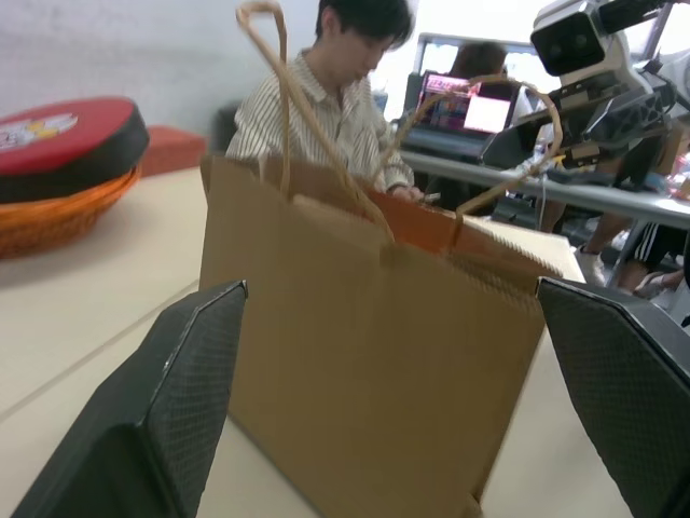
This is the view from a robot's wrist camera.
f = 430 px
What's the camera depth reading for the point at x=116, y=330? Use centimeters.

35.2 centimetres

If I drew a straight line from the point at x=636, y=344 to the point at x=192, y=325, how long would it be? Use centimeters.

7.3 centimetres

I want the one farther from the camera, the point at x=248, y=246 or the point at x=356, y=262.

the point at x=248, y=246

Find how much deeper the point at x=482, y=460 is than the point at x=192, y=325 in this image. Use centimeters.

9.8 centimetres

